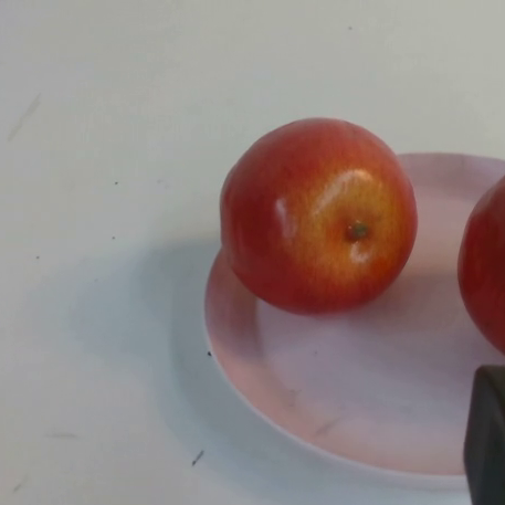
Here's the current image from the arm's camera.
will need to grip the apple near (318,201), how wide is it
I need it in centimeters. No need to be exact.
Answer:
7
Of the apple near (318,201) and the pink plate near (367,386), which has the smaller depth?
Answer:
apple
